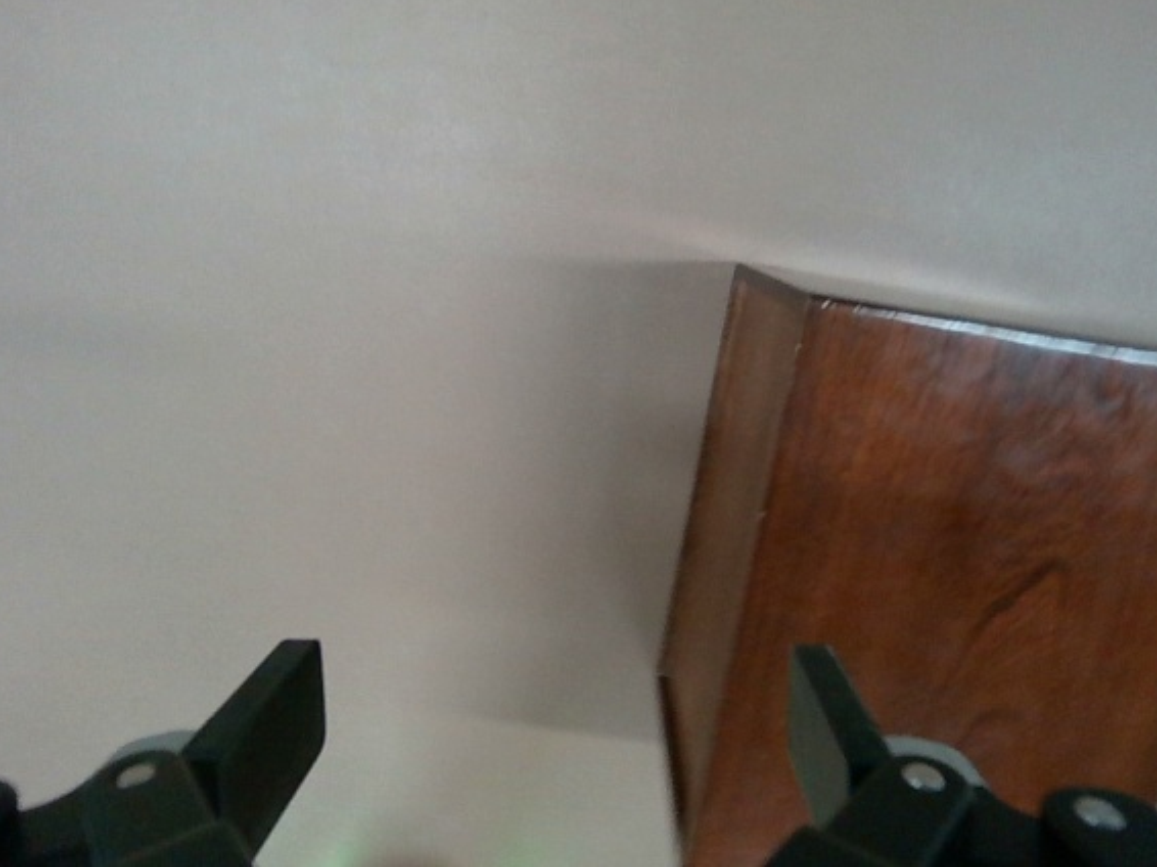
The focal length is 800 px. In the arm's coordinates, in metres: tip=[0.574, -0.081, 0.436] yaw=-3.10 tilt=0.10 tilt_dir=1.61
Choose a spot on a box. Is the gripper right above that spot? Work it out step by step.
Box: at (967, 561)
Spot straight below the gripper: (591, 357)
Error right in the image ≈ 0.198 m
Error up in the image ≈ -0.079 m
Image right, in the arm's axes = (cos(yaw), sin(yaw)) = (cos(-3.10), sin(-3.10)) = (-0.999, -0.042)
Image up, in the arm's axes = (-sin(yaw), cos(yaw)) = (0.042, -0.999)
Move = error right × image right + error up × image up = 0.198 × (-0.999, -0.042) + (-0.079) × (0.042, -0.999) = (-0.201, 0.071) m
Target = tip + move = (0.574, -0.081) + (-0.201, 0.071) = (0.373, -0.010) m
Length of the move = √((-0.201)² + 0.071²) = 0.213 m
Lined up (within 0.02 m)? 0.213 ≥ 0.02, so no
